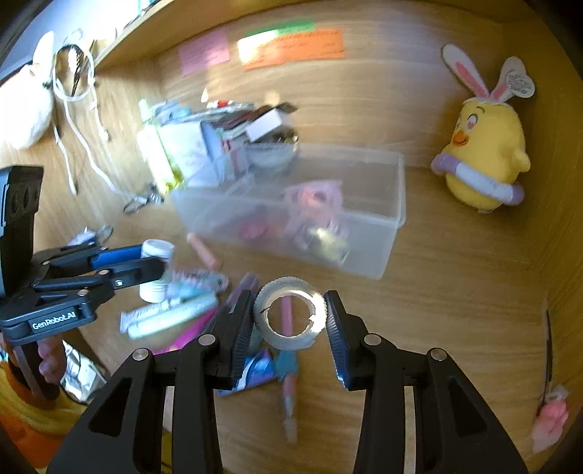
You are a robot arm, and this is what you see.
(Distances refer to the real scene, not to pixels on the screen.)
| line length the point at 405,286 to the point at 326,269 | 8.2 cm |
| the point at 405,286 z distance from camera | 19.4 cm |
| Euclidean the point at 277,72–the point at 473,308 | 48.7 cm |
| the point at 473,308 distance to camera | 15.5 cm |
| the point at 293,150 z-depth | 31.4 cm |
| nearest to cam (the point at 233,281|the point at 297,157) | The point at 233,281 |
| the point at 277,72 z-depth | 35.3 cm |
